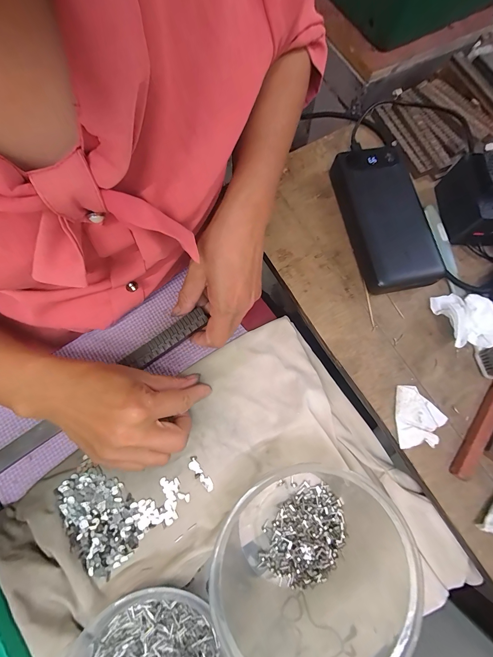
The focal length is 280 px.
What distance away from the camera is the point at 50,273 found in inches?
7.96

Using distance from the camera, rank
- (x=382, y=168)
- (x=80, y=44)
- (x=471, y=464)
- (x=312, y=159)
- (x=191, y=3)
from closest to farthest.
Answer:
(x=80, y=44)
(x=191, y=3)
(x=471, y=464)
(x=382, y=168)
(x=312, y=159)

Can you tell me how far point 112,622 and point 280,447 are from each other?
185 millimetres

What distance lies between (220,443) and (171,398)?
7.6cm

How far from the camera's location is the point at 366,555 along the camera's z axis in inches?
10.10

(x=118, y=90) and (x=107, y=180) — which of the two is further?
(x=107, y=180)

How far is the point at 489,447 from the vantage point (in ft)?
0.803

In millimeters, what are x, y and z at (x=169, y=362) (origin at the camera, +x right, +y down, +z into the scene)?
(-79, 35, 294)

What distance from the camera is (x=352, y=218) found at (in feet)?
0.967

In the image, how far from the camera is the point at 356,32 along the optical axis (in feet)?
1.348

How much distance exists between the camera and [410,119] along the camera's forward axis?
32.8 centimetres

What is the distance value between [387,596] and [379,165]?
407 mm

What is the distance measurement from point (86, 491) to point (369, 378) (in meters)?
0.279

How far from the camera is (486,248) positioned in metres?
0.298

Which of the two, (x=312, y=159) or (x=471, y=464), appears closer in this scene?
(x=471, y=464)

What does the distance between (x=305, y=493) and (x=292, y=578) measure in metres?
0.070

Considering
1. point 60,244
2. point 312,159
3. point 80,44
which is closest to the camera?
point 80,44

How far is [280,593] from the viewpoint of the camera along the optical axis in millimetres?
253

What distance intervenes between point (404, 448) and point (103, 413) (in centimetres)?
25.4

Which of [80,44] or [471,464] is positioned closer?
[80,44]

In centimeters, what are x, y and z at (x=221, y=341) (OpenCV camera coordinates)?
(-2.3, 1.1, 25.7)

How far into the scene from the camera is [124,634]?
0.715 ft

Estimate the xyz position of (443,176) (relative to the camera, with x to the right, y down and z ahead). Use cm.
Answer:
(21.6, -16.7, 31.2)
